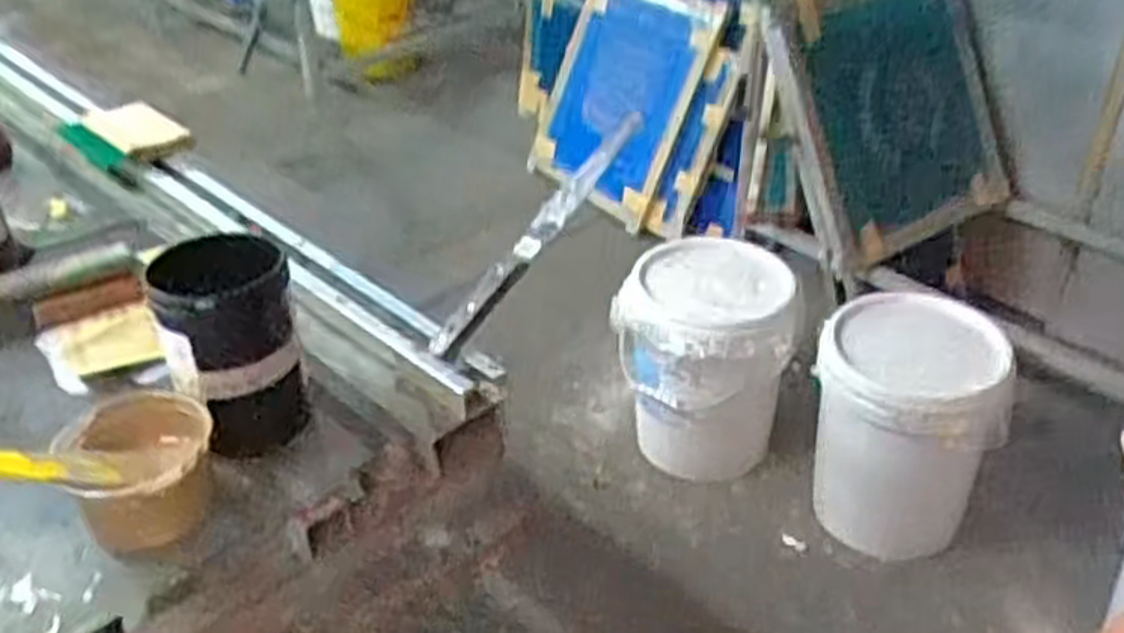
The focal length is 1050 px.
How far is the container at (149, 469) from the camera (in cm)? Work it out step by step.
Opposite edges: (48, 448), (209, 448)
Physical size ~ 12.1 cm
Size in the image = 209 - 48 = 161 px
Depth = focal length * physical size / size in the image = 1050 * 12.1 / 161 = 78.9 cm
